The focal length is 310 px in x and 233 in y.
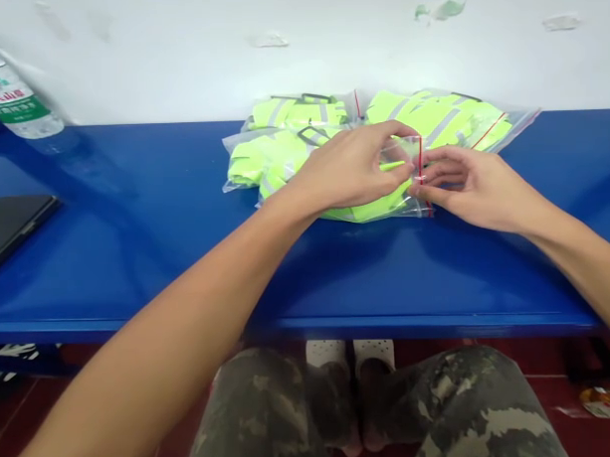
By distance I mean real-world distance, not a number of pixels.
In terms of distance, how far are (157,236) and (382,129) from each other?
21.71 inches

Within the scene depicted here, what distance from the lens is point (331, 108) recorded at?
16.21 inches

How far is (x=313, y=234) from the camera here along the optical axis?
37.9cm

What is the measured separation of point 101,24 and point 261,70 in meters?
0.199

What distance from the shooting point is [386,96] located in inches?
15.15

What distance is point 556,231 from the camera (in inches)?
8.20

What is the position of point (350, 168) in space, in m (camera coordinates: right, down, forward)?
(0.034, -0.059, 0.225)

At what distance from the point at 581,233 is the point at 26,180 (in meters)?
0.829

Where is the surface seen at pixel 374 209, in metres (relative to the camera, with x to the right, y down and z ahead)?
(0.068, -0.025, 0.298)

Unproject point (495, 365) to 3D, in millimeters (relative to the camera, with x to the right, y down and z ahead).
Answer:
(263, 248, 446)

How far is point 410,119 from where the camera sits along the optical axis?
1.131 feet

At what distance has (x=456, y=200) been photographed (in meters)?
0.245

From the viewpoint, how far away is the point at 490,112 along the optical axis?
325mm

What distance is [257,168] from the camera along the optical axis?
336mm

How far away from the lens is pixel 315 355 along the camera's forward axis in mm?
916

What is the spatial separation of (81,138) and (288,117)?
1.294 feet
